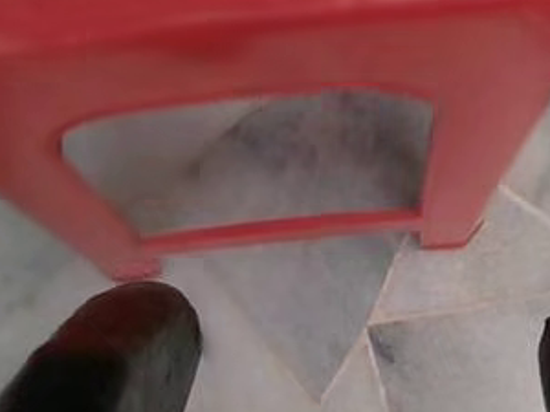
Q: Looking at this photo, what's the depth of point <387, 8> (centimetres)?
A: It's roughly 22.5 centimetres from the lens.
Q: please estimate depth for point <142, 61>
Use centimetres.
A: About 23.1 centimetres.
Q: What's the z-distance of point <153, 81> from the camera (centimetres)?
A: Estimated at 23.3 centimetres.
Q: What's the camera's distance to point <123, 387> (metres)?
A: Estimated at 0.072 metres.
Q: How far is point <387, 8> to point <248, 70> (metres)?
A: About 0.045 metres, straight-line.
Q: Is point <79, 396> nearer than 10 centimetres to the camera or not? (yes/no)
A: Yes.
